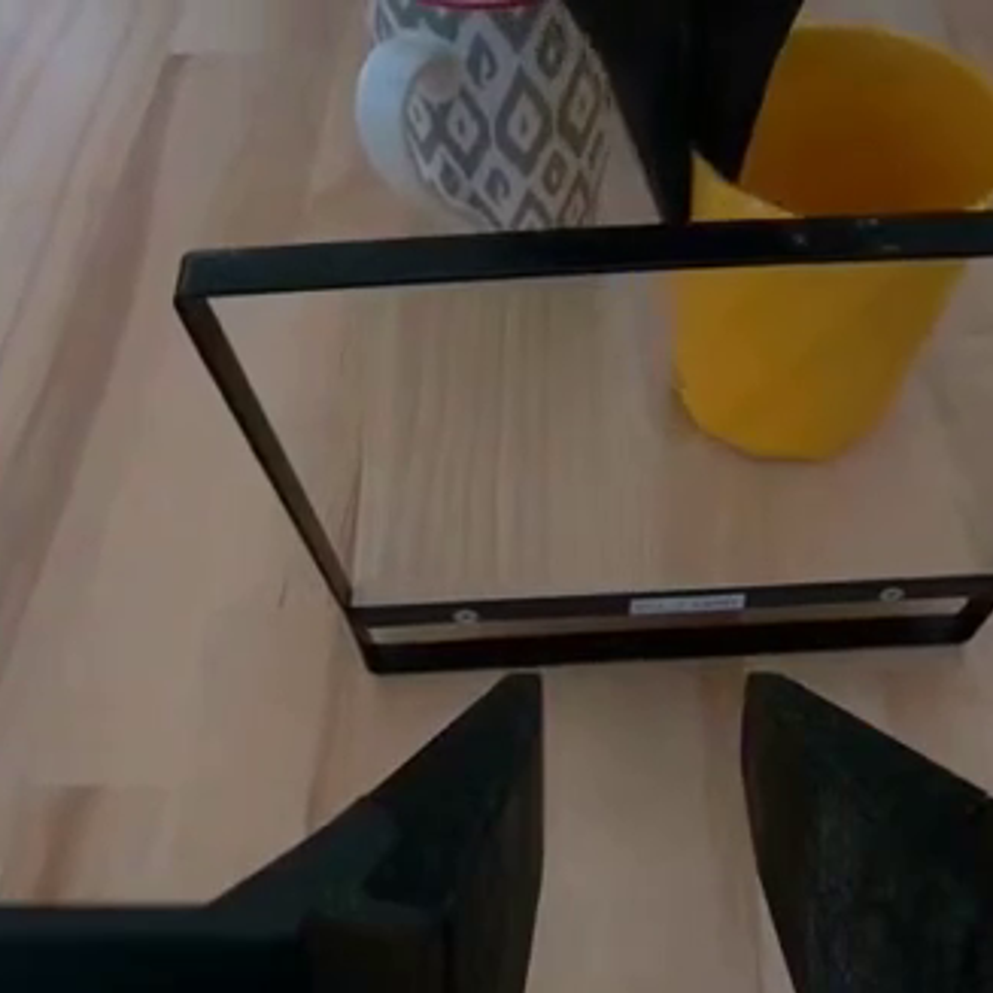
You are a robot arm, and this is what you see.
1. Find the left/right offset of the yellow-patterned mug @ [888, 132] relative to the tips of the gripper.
right: 8.1 centimeters
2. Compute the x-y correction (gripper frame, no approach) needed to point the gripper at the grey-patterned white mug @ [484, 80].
left: 3.6 centimeters; up: 8.9 centimeters
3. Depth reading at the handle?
27.6 centimeters
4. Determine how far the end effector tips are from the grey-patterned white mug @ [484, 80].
24.2 centimeters
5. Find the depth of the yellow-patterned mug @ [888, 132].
28.1 centimeters
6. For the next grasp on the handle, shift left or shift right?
left
